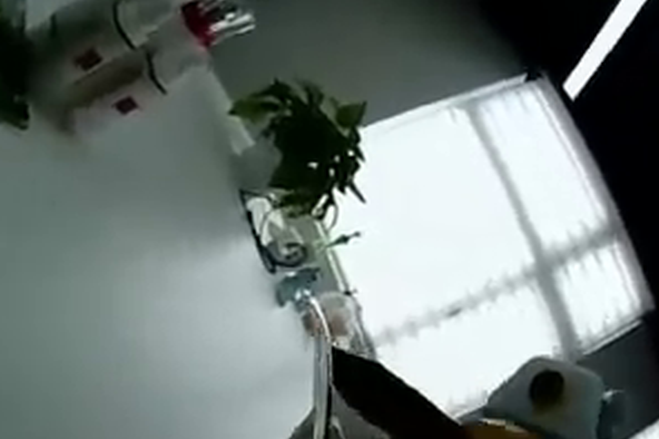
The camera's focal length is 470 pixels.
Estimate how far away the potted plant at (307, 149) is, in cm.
124.7
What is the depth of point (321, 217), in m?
1.240
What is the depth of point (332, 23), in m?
2.753
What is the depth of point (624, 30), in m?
1.656
